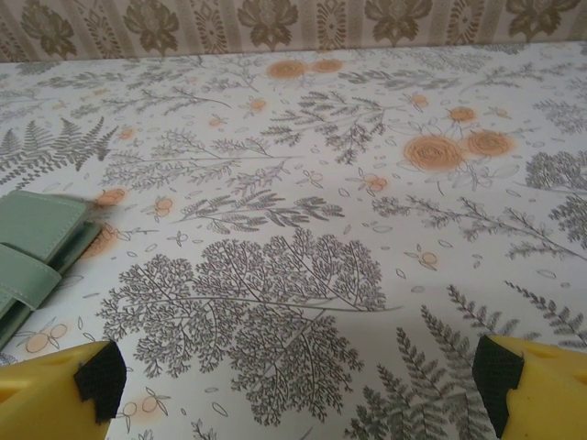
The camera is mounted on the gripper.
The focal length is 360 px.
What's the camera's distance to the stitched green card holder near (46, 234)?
21.6 cm
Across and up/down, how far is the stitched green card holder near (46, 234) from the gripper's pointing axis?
15.2 cm left, 2.7 cm down
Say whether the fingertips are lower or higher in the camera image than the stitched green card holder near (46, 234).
lower
